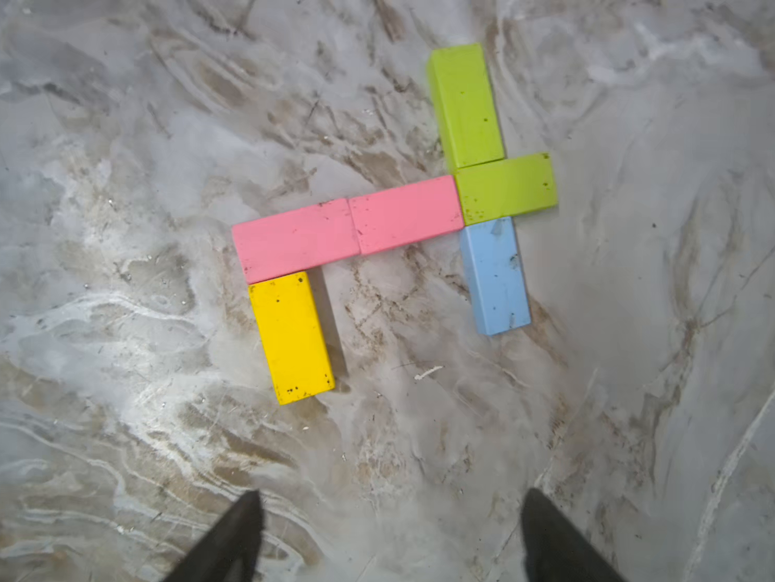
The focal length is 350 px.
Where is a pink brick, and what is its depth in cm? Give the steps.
Pixel: (298, 240)
Endpoints: (238, 255), (353, 226)
Size in the image = sqrt((353 - 238)^2 + (255 - 226)^2) = 119 px
Physical size ≈ 5.9 cm
Depth = focal length * physical size / size in the image = 350 * 5.9 / 119 = 17.4 cm
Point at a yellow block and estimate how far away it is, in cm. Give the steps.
Pixel: (284, 307)
Endpoints: (263, 345), (321, 330)
Size in the image = sqrt((321 - 263)^2 + (345 - 330)^2) = 60 px
Physical size ≈ 3.0 cm
Depth = focal length * physical size / size in the image = 350 * 3.0 / 60 = 17.5 cm
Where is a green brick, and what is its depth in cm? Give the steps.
Pixel: (458, 70)
Endpoints: (436, 113), (493, 100)
Size in the image = sqrt((493 - 436)^2 + (113 - 100)^2) = 58 px
Physical size ≈ 3.3 cm
Depth = focal length * physical size / size in the image = 350 * 3.3 / 58 = 19.9 cm
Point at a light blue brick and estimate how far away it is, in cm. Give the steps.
Pixel: (492, 268)
Endpoints: (467, 282), (522, 271)
Size in the image = sqrt((522 - 467)^2 + (282 - 271)^2) = 56 px
Physical size ≈ 3.3 cm
Depth = focal length * physical size / size in the image = 350 * 3.3 / 56 = 20.6 cm
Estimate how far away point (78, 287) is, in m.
0.175
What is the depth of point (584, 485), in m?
0.237
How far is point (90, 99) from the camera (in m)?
0.173
